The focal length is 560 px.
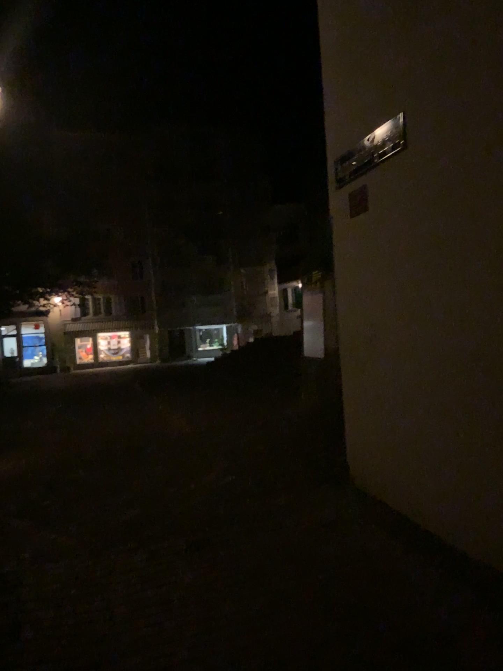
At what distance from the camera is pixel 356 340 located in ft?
12.8

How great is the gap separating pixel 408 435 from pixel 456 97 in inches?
74.2

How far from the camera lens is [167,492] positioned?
4.81 m

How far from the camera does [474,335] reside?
109 inches

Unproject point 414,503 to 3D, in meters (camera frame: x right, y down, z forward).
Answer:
(0.98, 1.05, 3.37)

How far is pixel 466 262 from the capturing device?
279cm

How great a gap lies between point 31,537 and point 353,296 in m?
2.85

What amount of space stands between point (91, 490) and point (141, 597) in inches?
80.8

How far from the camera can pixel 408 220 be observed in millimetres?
3223

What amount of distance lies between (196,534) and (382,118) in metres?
2.97

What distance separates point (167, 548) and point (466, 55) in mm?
3316

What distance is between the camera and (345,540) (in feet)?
11.7

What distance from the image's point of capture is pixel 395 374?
3.48 meters

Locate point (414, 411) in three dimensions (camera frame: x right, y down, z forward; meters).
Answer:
(0.96, 0.49, 3.31)

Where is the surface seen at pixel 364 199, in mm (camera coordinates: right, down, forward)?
(750, -849, 3697)

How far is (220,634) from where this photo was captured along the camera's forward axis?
8.84 ft

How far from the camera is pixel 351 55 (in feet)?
12.3
